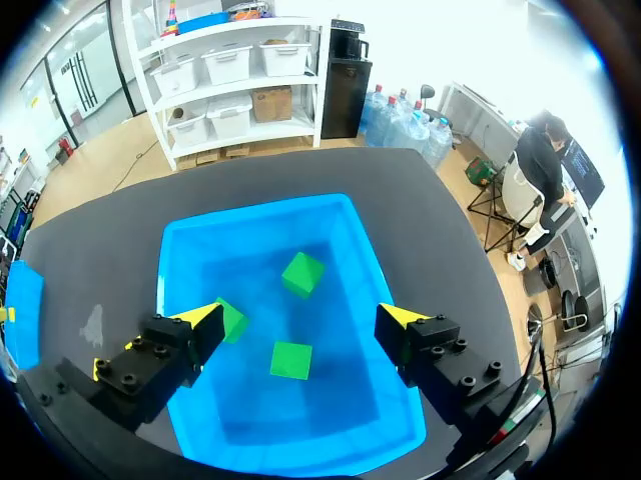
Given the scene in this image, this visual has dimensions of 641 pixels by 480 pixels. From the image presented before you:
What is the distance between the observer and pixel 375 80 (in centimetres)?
134.2

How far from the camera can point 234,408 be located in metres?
0.139

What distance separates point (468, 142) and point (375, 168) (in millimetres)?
2554

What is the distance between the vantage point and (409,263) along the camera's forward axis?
232 millimetres

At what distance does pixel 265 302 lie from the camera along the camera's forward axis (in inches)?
7.81

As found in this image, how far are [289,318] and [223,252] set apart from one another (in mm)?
93

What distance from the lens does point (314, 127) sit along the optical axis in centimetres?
138.7

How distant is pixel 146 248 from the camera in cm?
22.5

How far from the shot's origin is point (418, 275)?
0.734ft

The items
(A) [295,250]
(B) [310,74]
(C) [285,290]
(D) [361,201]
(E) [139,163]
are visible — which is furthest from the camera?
(E) [139,163]

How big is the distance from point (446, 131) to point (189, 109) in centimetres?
169.6

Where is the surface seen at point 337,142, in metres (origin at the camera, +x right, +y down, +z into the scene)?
(0.229, -0.718, 1.552)

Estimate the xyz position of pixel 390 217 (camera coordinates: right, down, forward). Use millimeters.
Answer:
(109, -21, 268)

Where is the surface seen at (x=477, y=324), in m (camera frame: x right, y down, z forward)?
(0.216, 0.117, 0.187)

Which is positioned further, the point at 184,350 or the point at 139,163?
the point at 139,163

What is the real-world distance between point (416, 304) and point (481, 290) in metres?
0.119

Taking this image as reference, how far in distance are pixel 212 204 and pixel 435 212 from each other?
1.054 feet

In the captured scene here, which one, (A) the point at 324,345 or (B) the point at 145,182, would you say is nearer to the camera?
(A) the point at 324,345

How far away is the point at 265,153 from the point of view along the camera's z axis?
1439 millimetres

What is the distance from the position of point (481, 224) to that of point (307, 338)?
1636 millimetres

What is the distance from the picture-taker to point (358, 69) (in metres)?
1.092

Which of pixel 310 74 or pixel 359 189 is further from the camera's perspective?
pixel 310 74

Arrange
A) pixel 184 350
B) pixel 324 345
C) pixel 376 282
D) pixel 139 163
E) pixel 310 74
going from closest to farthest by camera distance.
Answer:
pixel 184 350 < pixel 376 282 < pixel 324 345 < pixel 310 74 < pixel 139 163
